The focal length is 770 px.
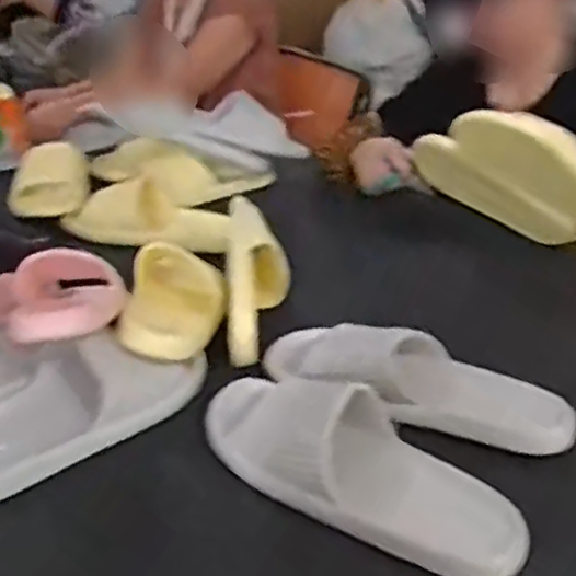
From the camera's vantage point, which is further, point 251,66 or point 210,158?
point 251,66

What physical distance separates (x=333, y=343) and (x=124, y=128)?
48.17 inches

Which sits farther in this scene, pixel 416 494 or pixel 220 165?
pixel 220 165

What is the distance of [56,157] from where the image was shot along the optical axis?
46.20 inches

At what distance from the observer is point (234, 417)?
27.27 inches

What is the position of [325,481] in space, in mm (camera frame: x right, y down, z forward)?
(29, 151, 604)

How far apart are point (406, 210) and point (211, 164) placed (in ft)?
1.070

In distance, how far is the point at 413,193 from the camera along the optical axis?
117.0 cm

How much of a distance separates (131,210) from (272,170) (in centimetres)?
30.9

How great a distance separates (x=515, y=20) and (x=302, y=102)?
815mm

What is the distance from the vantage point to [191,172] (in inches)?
48.77

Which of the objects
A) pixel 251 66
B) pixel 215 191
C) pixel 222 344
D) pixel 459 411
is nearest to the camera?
pixel 459 411

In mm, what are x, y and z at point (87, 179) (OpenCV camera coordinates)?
(-328, -178, 1237)

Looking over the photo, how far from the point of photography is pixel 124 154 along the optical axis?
52.58 inches

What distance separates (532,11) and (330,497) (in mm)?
969

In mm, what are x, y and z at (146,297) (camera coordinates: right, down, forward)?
(-155, 10, 829)

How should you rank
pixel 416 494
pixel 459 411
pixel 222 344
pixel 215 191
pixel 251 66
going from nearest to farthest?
pixel 416 494, pixel 459 411, pixel 222 344, pixel 215 191, pixel 251 66

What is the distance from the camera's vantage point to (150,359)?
2.342 ft

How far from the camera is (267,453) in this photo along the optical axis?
0.626m

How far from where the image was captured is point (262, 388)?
724mm

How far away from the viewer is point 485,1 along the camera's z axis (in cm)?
125.3

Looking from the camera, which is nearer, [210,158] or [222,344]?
[222,344]

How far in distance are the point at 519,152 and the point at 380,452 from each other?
52.1cm
